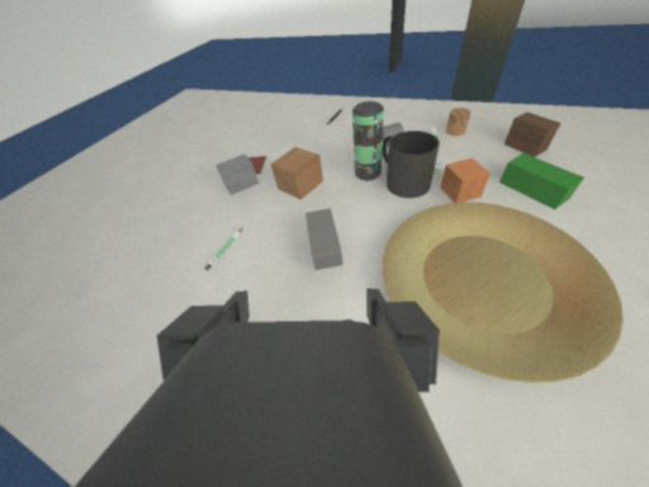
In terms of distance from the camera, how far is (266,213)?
1.701ft

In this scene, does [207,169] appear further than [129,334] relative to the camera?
Yes

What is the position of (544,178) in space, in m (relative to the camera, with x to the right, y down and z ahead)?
(0.343, -0.102, 0.432)

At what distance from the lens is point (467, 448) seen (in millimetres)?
261

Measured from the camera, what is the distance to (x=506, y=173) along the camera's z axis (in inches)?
18.85

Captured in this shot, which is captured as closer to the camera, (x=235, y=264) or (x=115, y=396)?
(x=115, y=396)

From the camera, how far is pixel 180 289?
425mm

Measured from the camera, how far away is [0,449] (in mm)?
1027

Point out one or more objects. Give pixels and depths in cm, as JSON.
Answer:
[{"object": "can", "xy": [368, 140], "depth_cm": 47.8}, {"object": "mug", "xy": [410, 169], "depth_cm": 45.5}, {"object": "pencil", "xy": [223, 249], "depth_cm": 46.1}, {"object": "block", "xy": [323, 239], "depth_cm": 41.2}, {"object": "plate", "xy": [505, 291], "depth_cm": 35.7}]

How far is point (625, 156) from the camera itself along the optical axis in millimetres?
505

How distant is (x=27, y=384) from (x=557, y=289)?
2.242 feet

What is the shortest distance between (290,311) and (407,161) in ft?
0.97

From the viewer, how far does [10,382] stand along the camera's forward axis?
14.12 inches

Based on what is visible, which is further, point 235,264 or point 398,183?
point 398,183

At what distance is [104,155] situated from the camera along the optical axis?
0.76m

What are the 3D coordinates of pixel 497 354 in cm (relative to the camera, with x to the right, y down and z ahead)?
(18.8, 12.0, 30.0)

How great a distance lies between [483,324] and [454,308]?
0.115 ft

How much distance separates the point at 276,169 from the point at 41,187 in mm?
636
